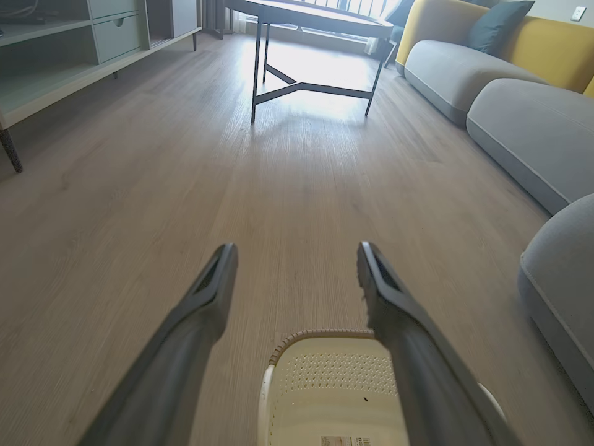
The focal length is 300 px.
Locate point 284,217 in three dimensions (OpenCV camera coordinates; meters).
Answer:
(-0.037, -0.016, 0.885)

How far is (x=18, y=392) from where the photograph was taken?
18.60 inches

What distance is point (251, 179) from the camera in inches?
39.83

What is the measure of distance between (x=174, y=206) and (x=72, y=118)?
728 mm

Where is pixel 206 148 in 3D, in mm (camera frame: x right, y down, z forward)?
(-340, -280, 1137)

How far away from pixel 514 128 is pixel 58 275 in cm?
162.4

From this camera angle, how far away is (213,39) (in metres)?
2.58

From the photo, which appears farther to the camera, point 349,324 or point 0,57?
point 0,57

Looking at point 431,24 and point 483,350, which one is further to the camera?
point 431,24

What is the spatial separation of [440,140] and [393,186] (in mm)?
631

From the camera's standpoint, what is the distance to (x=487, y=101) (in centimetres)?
140.8

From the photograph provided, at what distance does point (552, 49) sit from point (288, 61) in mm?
1738

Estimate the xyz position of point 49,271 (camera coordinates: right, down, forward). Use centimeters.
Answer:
(-53.1, 10.3, 65.1)

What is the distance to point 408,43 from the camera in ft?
7.99

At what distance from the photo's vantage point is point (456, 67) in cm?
170.0

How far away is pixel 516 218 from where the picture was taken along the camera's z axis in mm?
1040

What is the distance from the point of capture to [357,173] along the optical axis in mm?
1145

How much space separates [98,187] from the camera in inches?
34.85

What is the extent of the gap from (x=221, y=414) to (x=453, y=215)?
2.942 feet

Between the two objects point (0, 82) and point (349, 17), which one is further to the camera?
point (349, 17)

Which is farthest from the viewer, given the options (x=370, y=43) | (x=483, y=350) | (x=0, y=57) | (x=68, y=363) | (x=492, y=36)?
(x=370, y=43)

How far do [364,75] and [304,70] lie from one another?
50.4cm

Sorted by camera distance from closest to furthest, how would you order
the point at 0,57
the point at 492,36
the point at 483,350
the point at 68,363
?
1. the point at 68,363
2. the point at 483,350
3. the point at 0,57
4. the point at 492,36
